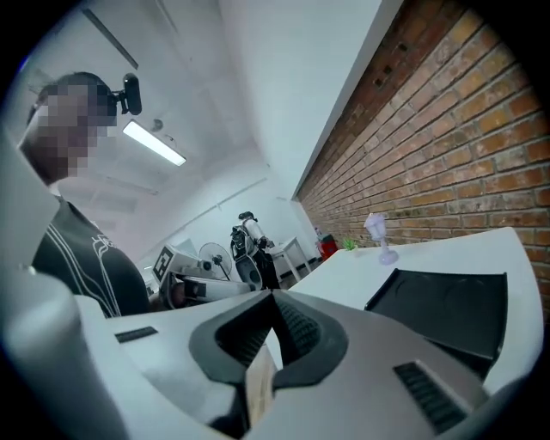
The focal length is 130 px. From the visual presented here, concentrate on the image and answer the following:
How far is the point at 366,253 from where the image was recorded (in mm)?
503

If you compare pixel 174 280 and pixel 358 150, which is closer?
pixel 174 280

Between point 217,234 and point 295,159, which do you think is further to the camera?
point 217,234

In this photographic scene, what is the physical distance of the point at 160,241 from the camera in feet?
8.192

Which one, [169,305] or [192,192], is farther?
[192,192]

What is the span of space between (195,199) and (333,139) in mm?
2779

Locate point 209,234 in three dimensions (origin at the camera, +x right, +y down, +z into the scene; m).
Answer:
(-1.401, 0.298, 2.554)

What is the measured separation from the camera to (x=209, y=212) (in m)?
2.556

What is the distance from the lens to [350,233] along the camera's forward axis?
1.227m

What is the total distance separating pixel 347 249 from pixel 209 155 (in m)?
2.990

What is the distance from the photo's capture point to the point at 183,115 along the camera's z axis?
1.322m

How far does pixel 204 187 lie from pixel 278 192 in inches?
62.80

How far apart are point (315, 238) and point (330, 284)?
215.0 centimetres

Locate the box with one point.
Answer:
(446,309)

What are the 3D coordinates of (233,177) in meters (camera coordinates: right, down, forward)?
(-0.890, -0.896, 2.579)

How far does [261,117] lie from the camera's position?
1.404 metres

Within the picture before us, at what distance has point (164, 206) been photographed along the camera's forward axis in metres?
2.506

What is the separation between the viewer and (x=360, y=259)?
501mm
